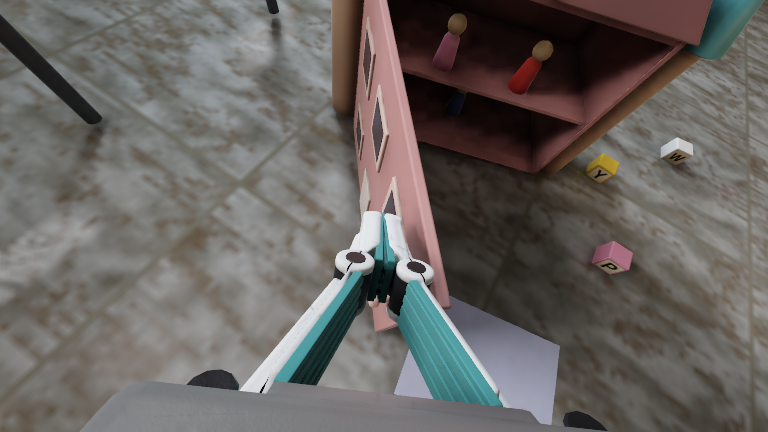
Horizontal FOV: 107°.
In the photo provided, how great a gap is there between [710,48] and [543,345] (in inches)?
16.06

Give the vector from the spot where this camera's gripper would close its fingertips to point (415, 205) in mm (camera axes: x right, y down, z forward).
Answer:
(23, -21, 9)

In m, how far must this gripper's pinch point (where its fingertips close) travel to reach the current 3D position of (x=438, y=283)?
0.042

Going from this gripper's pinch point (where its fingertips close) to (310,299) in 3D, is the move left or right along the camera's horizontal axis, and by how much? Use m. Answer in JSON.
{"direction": "left", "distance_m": 0.099}

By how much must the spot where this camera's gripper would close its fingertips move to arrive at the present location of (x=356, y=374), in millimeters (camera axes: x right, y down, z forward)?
(-33, 189, 194)

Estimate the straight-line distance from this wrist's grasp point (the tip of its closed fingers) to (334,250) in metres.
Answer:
0.270

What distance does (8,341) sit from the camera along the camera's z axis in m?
0.325

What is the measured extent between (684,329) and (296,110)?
759 mm

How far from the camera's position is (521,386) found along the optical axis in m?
0.391

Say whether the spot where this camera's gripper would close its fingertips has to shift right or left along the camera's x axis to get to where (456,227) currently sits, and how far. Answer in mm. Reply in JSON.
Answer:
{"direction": "right", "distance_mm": 124}

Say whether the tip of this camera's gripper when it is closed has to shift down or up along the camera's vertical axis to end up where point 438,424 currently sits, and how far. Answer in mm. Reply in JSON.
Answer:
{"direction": "down", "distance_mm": 20}

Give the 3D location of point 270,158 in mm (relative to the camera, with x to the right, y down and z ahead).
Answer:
(-190, -96, 477)

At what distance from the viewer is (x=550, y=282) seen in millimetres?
464

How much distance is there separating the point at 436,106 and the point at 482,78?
0.501 feet

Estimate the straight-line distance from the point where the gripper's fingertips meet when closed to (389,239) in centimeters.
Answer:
2.5

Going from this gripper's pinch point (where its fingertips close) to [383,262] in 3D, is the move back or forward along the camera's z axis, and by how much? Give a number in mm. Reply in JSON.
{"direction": "back", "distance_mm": 42}

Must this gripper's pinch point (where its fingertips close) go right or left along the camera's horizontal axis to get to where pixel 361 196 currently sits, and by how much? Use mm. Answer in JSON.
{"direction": "left", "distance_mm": 32}

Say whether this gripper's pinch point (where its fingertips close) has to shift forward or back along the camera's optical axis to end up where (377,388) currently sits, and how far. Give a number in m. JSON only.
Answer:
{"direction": "forward", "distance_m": 0.192}

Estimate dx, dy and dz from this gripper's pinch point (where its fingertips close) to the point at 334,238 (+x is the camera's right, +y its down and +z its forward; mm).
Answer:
(-73, 20, 265)

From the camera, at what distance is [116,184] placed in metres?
0.419
